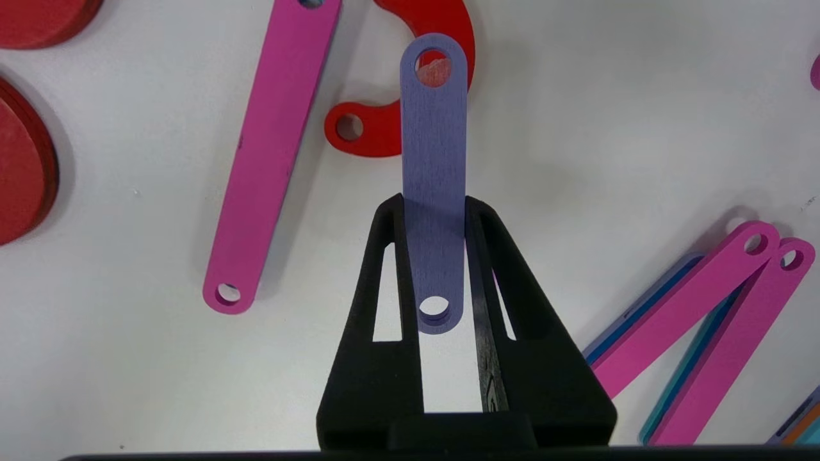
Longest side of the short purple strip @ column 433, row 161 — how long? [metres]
0.089 metres
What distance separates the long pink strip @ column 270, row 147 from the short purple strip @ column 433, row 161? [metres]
0.063 metres
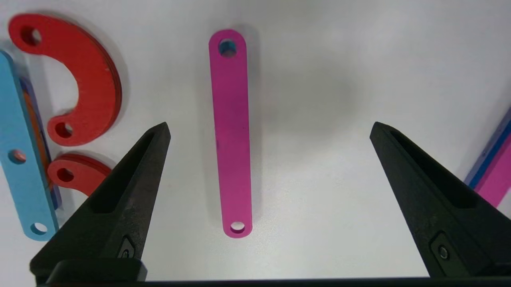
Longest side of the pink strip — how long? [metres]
0.130 metres
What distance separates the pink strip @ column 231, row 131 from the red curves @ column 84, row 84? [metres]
0.084 metres
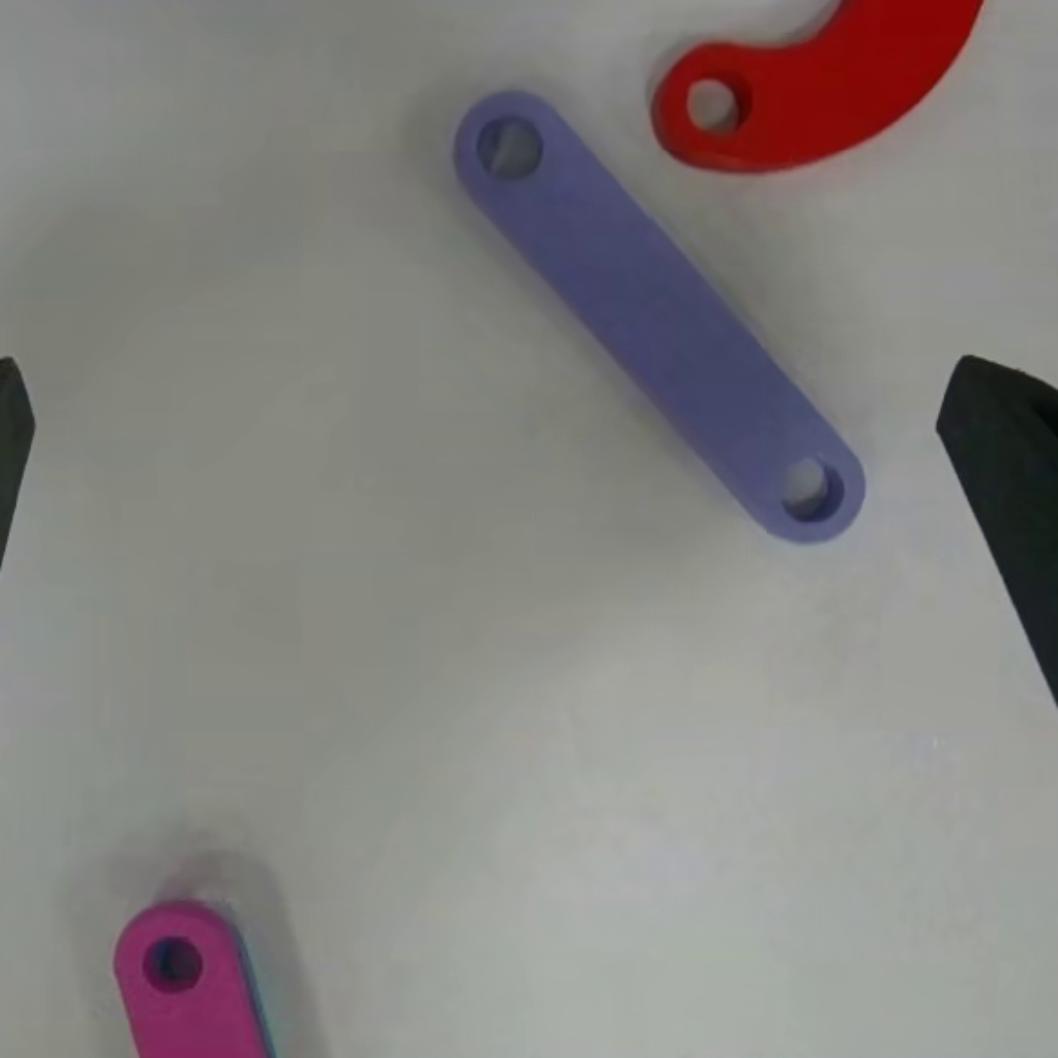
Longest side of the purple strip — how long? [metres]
0.087 metres
